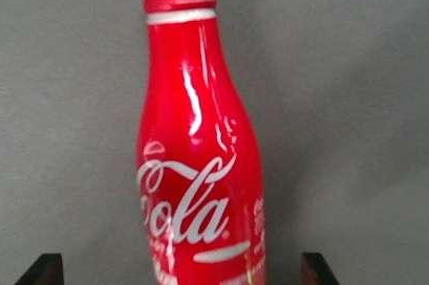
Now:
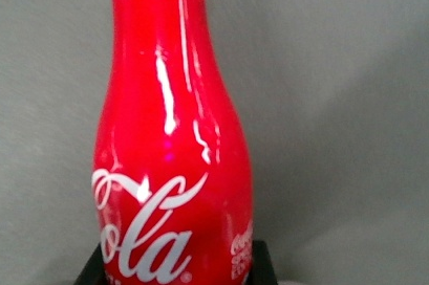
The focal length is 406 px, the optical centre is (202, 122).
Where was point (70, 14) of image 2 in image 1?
[76, 19]
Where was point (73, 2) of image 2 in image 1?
[79, 9]
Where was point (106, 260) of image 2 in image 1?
on the gripper
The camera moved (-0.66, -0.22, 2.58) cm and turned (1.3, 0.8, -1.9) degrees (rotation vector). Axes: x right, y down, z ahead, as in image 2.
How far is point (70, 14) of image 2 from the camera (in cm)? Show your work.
In image 1: (76, 19)
Lens distortion: small
With the camera's turn undone = (76, 19) rotated by (-1.3, -0.8, 1.9) degrees = (74, 24)
Disparity in y = 24 - 14 = 10 px
Pixels from centre = 24 - 122 = -98 px
Depth = (focal length * move down - pixels from centre * move ahead) / disparity = (406 * (-0.22) - (-98) * 2.58) / 10 = (-89.32 - (-252.84)) / 10 = 163.52 / 10 = 16.4 cm
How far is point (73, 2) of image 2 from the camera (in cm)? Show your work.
In image 1: (79, 9)
Lens distortion: small
With the camera's turn undone = (79, 9) rotated by (-1.3, -0.8, 1.9) degrees = (77, 14)
Disparity in y = 14 - 2 = 12 px
Pixels from centre = 14 - 122 = -108 px
Depth = (focal length * move down - pixels from centre * move ahead) / disparity = (406 * (-0.22) - (-108) * 2.58) / 12 = (-89.32 - (-278.64)) / 12 = 189.32 / 12 = 15.8 cm
